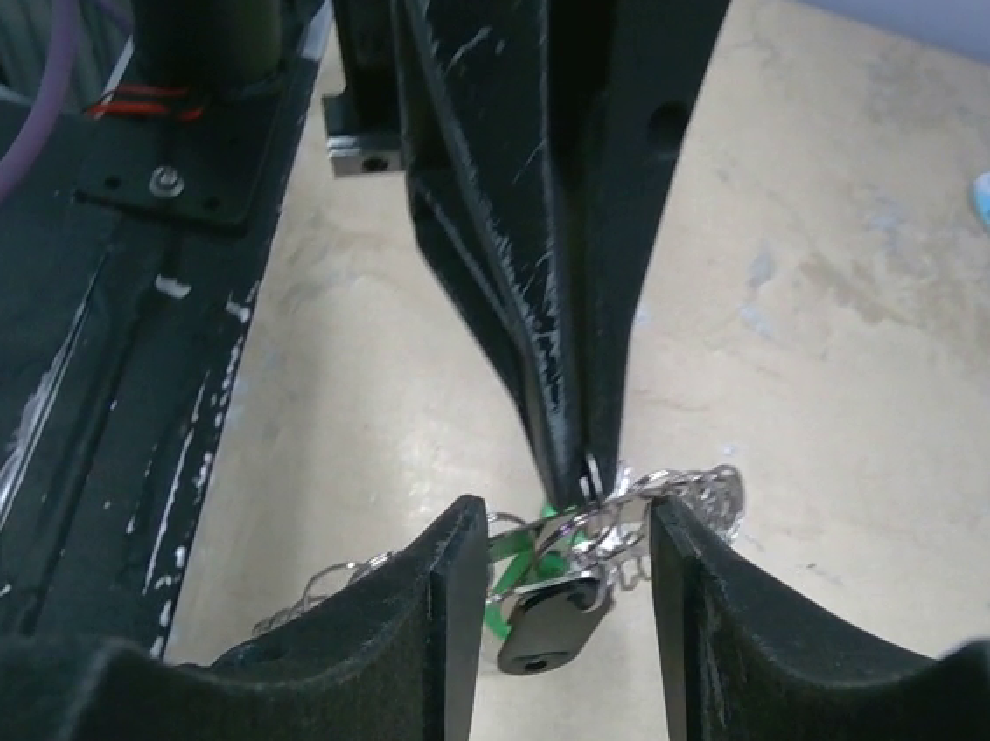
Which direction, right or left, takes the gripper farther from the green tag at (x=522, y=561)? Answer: right
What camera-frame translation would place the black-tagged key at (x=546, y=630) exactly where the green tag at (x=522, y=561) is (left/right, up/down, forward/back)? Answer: left by 0.005 m, then up by 0.017 m, then back by 0.008 m
